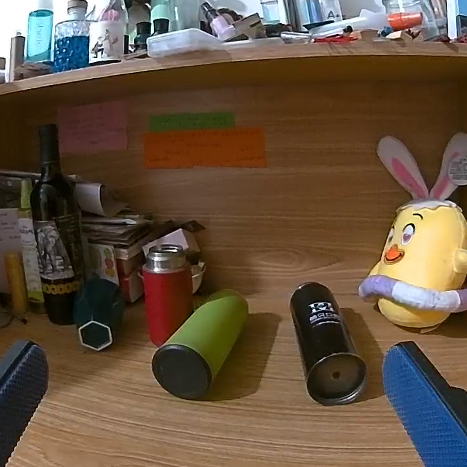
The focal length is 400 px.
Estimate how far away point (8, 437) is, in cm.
8.0
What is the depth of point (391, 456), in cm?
28.3
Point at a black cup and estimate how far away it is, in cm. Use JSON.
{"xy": [329, 344], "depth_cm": 37.8}
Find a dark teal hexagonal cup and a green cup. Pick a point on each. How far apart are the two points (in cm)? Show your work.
Dark teal hexagonal cup: at (99, 317), depth: about 49.1 cm
Green cup: at (201, 344), depth: about 39.7 cm
Gap in the image plane: about 13.4 cm
Depth gap = 49.1 - 39.7 = 9.4 cm
Straight-line distance = sqrt(gap in the image plane^2 + depth gap^2) = sqrt(13.4^2 + 9.4^2) = 16.4 cm
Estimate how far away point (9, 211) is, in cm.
59.8
